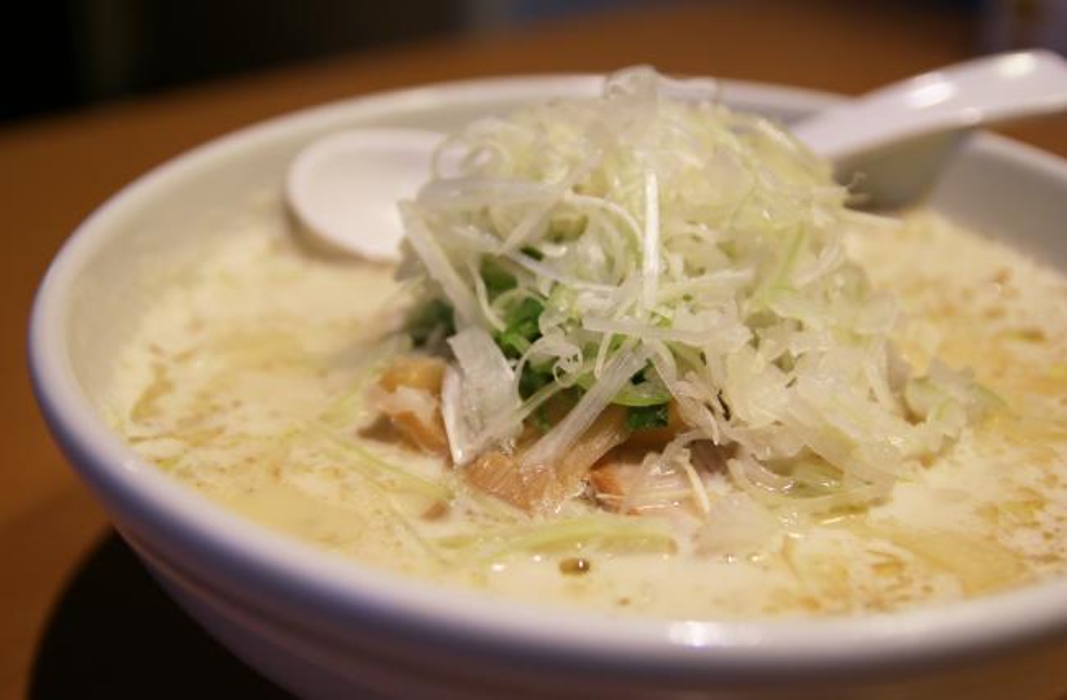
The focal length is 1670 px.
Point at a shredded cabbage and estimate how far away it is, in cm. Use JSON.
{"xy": [673, 294], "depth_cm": 26.6}
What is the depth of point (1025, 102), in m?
0.360
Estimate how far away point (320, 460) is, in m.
0.266
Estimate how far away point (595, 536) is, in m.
0.244
